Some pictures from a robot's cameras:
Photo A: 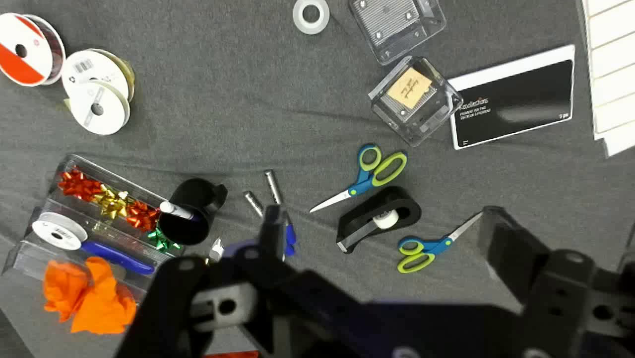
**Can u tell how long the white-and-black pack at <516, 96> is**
20.2 centimeters

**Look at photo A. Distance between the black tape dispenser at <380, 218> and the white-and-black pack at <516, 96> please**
30.6 centimeters

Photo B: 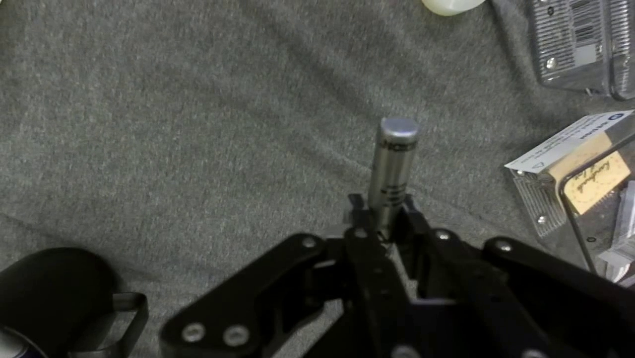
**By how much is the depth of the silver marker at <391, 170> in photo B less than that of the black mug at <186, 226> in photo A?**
49.0 centimeters

